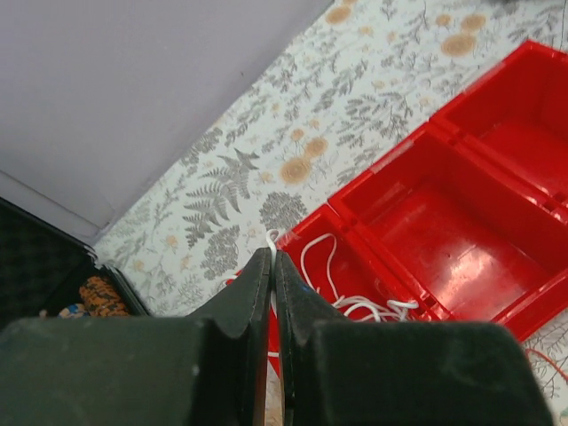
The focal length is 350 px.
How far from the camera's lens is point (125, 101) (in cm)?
45.9

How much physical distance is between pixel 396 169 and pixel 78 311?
0.404m

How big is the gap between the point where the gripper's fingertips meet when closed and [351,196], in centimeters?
18.8

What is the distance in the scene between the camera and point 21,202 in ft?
1.457

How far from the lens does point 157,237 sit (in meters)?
0.487

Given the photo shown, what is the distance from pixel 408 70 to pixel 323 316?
1.504 feet

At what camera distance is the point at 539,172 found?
335mm

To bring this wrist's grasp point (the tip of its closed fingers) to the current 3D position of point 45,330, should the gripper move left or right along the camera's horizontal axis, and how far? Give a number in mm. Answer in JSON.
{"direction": "left", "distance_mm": 21}

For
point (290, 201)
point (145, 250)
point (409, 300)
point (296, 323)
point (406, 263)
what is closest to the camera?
point (296, 323)

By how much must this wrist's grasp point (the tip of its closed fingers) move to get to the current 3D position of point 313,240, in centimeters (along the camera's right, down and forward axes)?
(3.6, 0.5, 17.6)

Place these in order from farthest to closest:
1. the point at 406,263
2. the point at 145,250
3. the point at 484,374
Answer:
the point at 145,250 > the point at 406,263 > the point at 484,374

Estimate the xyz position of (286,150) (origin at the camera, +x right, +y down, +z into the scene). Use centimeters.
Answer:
(1.2, -8.9, 47.0)

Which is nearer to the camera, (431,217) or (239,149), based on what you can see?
(431,217)

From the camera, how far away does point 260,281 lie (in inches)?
4.17

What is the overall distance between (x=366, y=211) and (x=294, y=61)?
31.2 centimetres

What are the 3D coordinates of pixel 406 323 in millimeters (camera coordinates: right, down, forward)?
(13, 11, 34)

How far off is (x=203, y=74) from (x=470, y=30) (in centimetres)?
36.6

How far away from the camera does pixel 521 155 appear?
349 millimetres

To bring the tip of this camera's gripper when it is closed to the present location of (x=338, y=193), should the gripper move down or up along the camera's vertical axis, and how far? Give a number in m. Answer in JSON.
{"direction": "up", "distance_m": 0.038}

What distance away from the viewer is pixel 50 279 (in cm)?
44.3

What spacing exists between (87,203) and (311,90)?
0.363 meters

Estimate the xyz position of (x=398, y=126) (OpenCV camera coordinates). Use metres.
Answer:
(0.147, -0.109, 0.421)

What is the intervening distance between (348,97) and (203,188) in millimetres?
236

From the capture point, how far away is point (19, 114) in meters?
0.391

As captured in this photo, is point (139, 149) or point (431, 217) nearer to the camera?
point (431, 217)

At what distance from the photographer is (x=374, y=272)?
0.279 metres

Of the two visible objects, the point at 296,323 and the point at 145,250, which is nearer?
the point at 296,323
